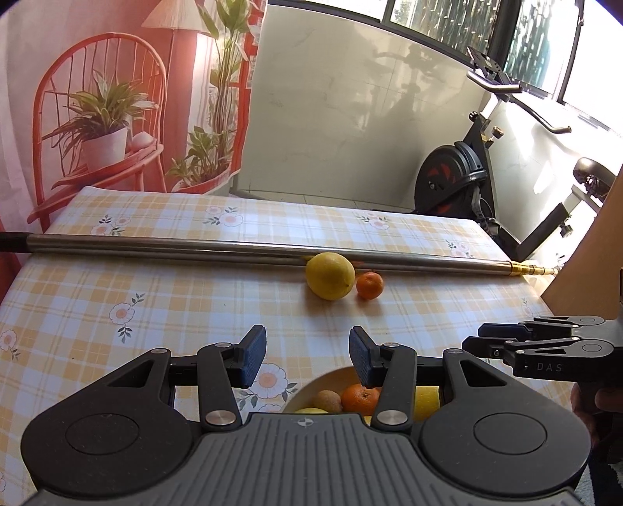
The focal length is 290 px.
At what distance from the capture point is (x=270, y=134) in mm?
1297

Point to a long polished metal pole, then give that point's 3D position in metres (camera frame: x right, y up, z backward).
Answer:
(234, 247), at (-0.091, 0.020, -0.362)

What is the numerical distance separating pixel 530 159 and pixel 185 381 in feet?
4.990

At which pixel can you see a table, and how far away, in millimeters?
(117, 280), 307 millimeters

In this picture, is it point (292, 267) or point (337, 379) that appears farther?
point (292, 267)

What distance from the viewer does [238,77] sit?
3.002ft

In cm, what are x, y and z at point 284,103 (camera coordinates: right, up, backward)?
(-10.4, 74.6, -121.3)

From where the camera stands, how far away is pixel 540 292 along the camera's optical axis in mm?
484

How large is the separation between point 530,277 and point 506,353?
1.521 ft

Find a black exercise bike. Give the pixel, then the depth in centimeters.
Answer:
(467, 179), 107.5 centimeters

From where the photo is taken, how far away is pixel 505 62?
1.147 m

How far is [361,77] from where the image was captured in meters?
1.190

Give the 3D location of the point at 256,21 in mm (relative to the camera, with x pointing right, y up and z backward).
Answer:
(-189, 919, -807)

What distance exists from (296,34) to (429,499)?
143.9 cm

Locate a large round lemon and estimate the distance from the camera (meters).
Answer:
(330, 275), 0.332 meters

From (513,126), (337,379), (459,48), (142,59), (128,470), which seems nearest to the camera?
(128,470)

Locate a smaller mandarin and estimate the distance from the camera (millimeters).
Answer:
[370,285], 361 millimeters

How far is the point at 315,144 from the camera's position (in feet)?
4.521

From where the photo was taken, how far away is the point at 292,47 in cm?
104.2

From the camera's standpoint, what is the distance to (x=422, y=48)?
1.111 metres

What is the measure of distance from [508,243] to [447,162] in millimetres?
535

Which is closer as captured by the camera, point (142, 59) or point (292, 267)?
point (292, 267)
